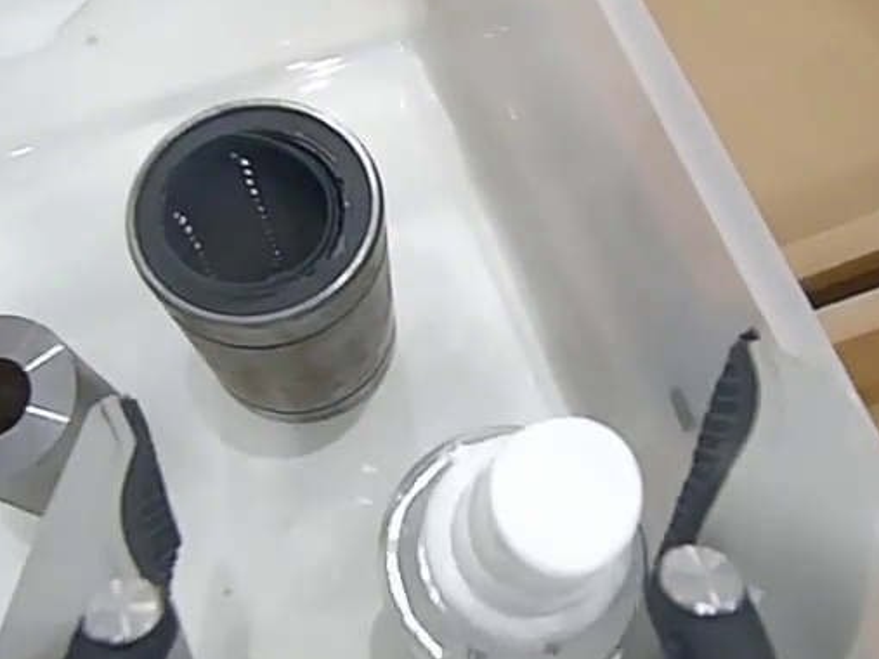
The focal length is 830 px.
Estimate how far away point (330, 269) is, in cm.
16.2
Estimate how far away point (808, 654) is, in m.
0.085
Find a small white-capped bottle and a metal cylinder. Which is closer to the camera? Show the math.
Small white-capped bottle: at (512, 531), depth: about 7.9 cm
Metal cylinder: at (257, 214), depth: about 18.7 cm
Compare the depths: 7.9 < 18.7
Closer to the camera: small white-capped bottle
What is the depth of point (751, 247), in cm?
13.3
